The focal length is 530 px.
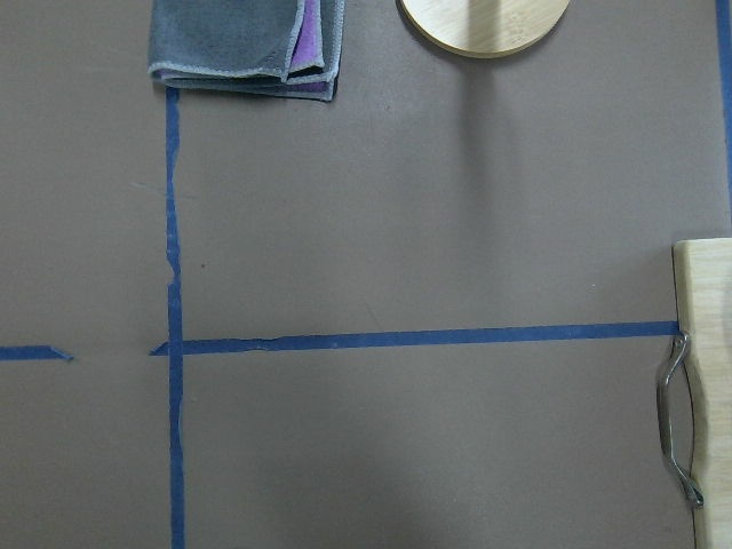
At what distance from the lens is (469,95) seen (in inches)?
15.01

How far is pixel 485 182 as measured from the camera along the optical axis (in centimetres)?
37.8

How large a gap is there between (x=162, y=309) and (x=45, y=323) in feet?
0.281

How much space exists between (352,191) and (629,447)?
0.868 feet

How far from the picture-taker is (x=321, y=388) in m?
0.373

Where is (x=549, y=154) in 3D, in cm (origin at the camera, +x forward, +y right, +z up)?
(37.9, 13.0, 8.4)

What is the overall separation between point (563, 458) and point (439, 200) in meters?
0.200

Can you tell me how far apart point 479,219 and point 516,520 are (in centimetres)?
21.2

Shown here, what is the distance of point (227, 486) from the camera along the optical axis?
1.218 ft

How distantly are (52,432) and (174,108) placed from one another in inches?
9.78

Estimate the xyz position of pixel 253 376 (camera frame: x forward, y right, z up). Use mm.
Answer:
(375, -81, -74)

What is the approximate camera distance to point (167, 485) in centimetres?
37.2

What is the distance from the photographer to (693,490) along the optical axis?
1.170ft

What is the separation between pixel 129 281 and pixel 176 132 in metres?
0.113

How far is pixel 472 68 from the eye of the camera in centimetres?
38.2

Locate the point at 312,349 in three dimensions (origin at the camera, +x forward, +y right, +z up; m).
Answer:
(0.375, -0.039, -0.054)

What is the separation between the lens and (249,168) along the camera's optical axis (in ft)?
1.252

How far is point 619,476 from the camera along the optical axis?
0.367 m
